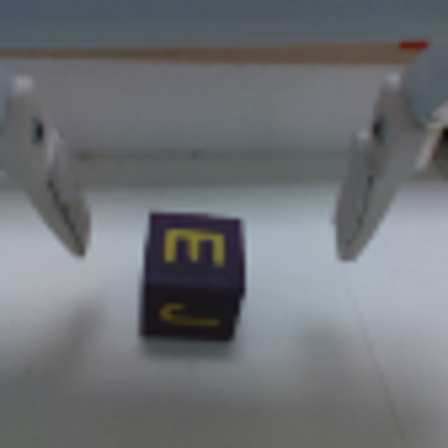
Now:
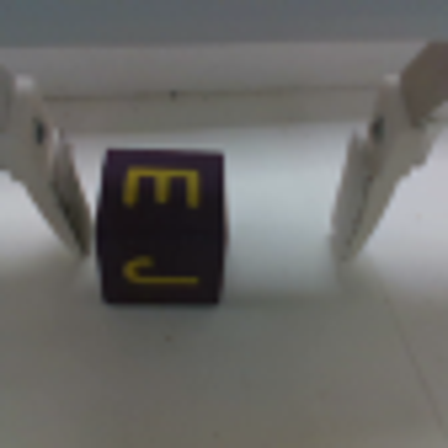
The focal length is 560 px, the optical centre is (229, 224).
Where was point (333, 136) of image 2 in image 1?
[329, 198]
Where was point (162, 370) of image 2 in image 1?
[187, 393]
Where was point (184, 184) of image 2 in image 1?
[211, 245]
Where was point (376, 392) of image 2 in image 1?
[355, 418]
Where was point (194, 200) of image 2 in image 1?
[220, 259]
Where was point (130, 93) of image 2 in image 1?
[160, 153]
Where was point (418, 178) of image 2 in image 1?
[398, 239]
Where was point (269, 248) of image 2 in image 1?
[273, 294]
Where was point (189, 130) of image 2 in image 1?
[209, 188]
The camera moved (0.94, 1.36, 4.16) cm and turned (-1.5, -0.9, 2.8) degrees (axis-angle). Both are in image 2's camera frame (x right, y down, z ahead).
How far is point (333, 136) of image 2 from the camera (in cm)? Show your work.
Same point in image 1: (329, 198)
Lens distortion: small
Corrected for the turn = (329, 198) rotated by (1.5, 0.9, -2.8) degrees = (337, 178)
Shift in y = 178 - 136 = 42 px
Pixels from centre = 178 - 224 = -46 px
Depth = (focal length * move down - pixels from centre * move ahead) / shift = (560 * 1.36 - (-46) * 4.16) / 42 = (761.6 - (-191.36)) / 42 = 952.96 / 42 = 22.7 cm
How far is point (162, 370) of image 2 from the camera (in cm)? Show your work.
Same point in image 1: (187, 393)
Lens distortion: small
Corrected for the turn = (187, 393) rotated by (1.5, 0.9, -2.8) degrees = (204, 379)
Shift in x = 204 - 162 = 42 px
Pixels from centre = 204 - 229 = -25 px
Depth = (focal length * move right - pixels from centre * move ahead) / shift = (560 * 0.94 - (-25) * 4.16) / 42 = (526.4 - (-104)) / 42 = 630.4 / 42 = 15.0 cm
